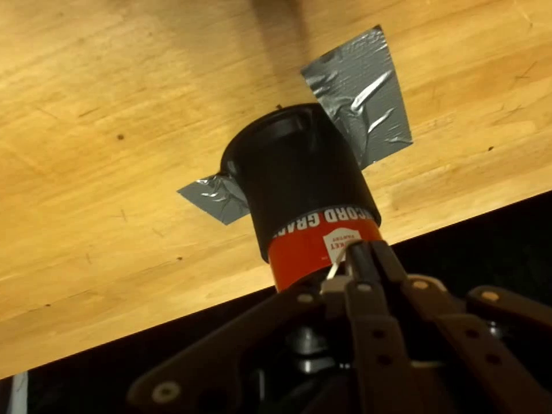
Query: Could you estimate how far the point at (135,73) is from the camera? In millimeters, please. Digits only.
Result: 213
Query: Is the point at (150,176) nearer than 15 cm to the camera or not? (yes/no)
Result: No
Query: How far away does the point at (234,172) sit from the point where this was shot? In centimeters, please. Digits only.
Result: 28.4
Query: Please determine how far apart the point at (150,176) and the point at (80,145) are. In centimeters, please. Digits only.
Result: 5.0
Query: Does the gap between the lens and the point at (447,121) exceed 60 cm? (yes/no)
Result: No
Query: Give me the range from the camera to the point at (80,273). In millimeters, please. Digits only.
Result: 373
